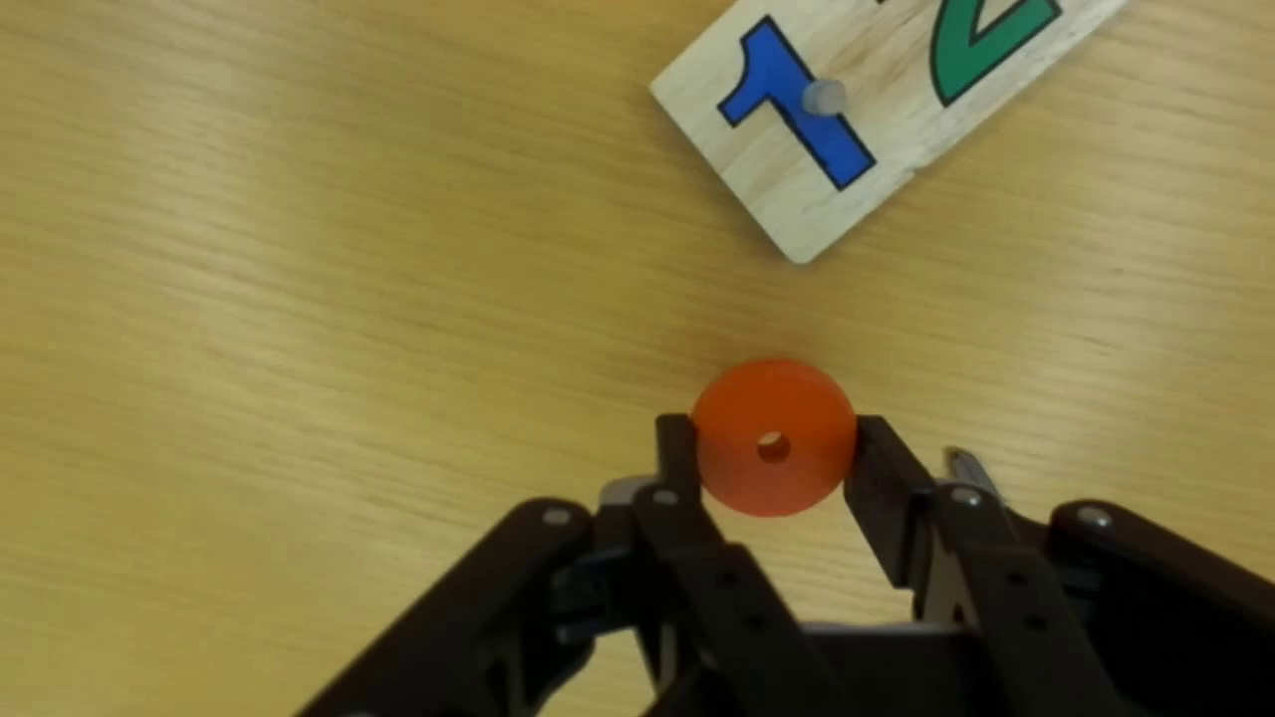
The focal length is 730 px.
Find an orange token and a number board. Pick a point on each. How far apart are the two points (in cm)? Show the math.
Orange token: at (772, 414), depth ≈ 15.7 cm
Number board: at (927, 58), depth ≈ 15.3 cm
Offset across the image ≈ 8.2 cm
Depth offset = 15.7 - 15.3 = 0.4 cm
Distance = sqrt(offset across the image^2 + depth offset^2) = sqrt(8.2^2 + 0.4^2) = 8.2 cm
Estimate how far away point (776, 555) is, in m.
0.208
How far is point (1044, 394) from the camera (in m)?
0.190
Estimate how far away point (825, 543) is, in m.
0.206
